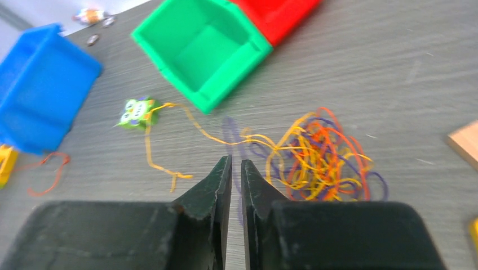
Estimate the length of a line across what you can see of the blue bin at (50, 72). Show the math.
Actual size ≈ 21.7 cm
Opposite edges: (9, 144), (66, 39)
Size in the image = sqrt((66 - 9)^2 + (144 - 39)^2) = 119 px
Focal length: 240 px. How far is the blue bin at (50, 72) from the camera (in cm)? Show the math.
Depth = focal length * actual size / size in the image = 240 * 21.7 / 119 = 43.8 cm
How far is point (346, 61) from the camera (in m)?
0.285
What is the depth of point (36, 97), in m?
0.439
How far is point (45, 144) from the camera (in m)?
0.462
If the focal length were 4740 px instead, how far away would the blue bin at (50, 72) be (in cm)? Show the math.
Depth = focal length * actual size / size in the image = 4740 * 21.7 / 119 = 864.4 cm
